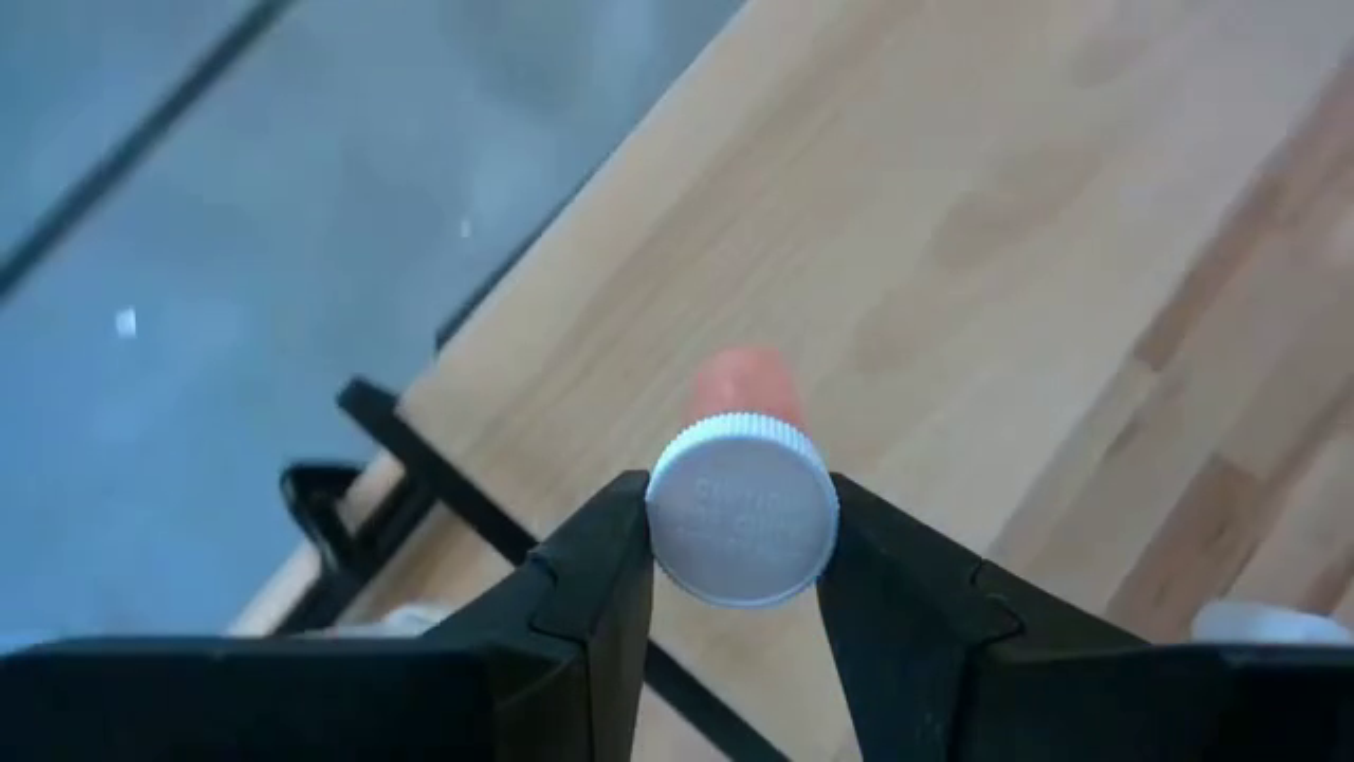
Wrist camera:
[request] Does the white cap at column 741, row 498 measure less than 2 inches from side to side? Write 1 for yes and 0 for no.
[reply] 1
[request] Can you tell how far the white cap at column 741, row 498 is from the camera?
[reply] Close to 0.092 metres.
